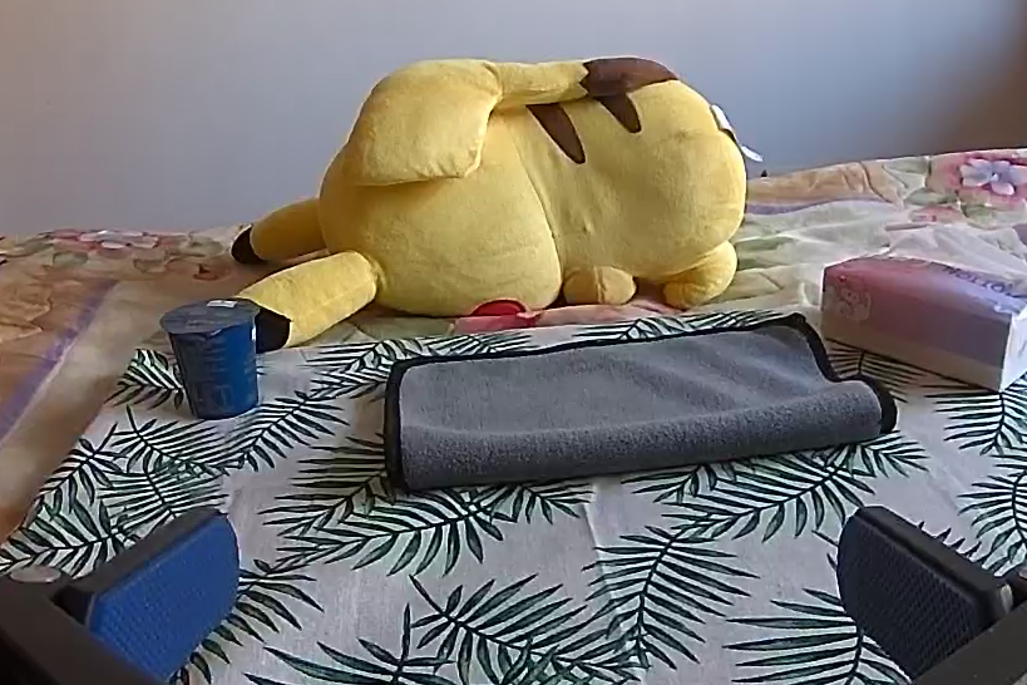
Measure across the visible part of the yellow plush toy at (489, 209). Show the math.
Actual size ≈ 20.9 cm
Edges: (475, 60), (498, 300)
Apparent size = √((498 − 475)² + (300 − 60)²) = 241 px
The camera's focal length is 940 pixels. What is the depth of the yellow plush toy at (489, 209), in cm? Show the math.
Depth = focal length × actual size ÷ apparent size = 940 × 20.9 ÷ 241 = 81.5 cm
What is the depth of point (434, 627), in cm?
38.0
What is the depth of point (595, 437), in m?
0.503
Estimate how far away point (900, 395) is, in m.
0.569
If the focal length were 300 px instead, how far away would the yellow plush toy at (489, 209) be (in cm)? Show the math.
Depth = focal length × actual size ÷ apparent size = 300 × 20.9 ÷ 241 = 26.0 cm
